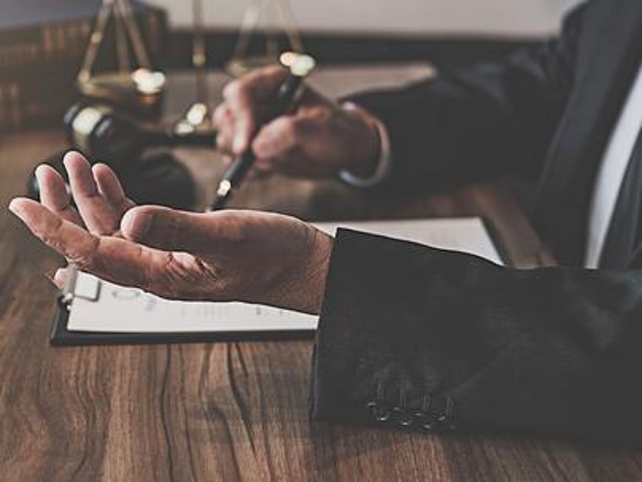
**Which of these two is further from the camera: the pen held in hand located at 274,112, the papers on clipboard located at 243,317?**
pen held in hand

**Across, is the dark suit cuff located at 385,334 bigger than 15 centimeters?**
no

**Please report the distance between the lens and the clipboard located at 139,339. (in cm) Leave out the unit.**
131

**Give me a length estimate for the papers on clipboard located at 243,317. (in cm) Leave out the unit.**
29

